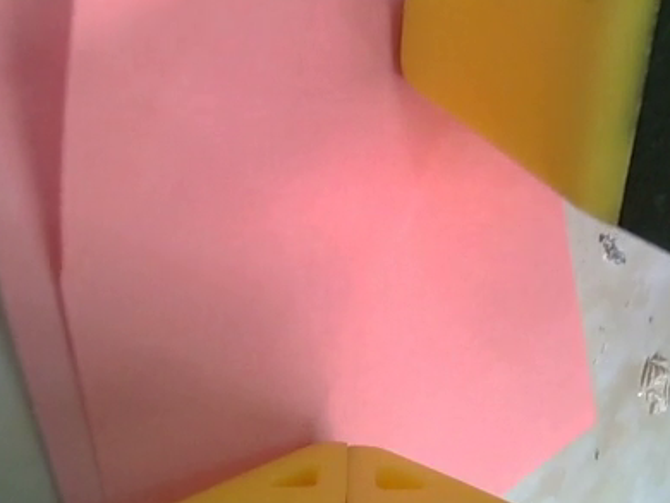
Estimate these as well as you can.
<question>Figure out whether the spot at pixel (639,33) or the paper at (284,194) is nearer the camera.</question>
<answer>The spot at pixel (639,33).</answer>
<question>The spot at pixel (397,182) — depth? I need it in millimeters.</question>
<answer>100 mm.</answer>
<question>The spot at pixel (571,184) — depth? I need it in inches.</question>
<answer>2.8 in.</answer>
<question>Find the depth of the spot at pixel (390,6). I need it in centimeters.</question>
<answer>9.6 cm.</answer>
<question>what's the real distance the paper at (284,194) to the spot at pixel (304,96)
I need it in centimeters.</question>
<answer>1.3 cm.</answer>
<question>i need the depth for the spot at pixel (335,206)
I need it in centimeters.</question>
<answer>9.3 cm.</answer>
